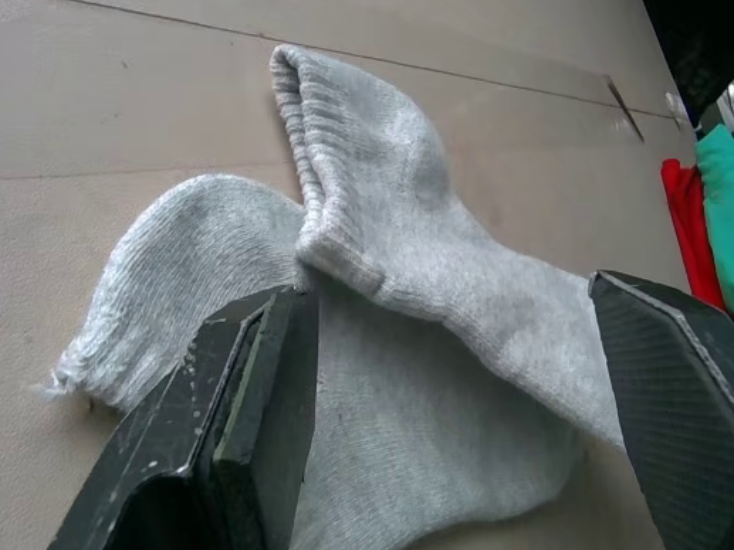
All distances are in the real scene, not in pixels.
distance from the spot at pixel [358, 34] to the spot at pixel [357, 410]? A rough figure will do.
143 millimeters

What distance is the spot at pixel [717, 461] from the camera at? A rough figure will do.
60 millimeters

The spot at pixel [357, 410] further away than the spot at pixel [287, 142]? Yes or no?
no

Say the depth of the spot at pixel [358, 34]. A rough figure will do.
209 millimeters

